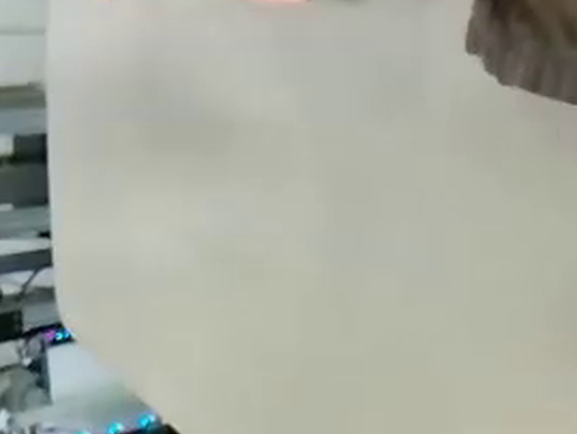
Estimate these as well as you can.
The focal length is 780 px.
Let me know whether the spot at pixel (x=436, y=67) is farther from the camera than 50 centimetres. no
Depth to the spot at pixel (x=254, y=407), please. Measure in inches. It's roughly 20.2 inches from the lens.
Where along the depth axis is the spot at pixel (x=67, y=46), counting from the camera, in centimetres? It's roughly 70.6 centimetres from the lens.
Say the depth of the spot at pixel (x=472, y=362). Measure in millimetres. Maybe 353 millimetres.
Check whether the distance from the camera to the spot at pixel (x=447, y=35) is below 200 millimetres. no
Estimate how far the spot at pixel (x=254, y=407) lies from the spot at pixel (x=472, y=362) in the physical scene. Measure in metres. It comes to 0.202 metres.
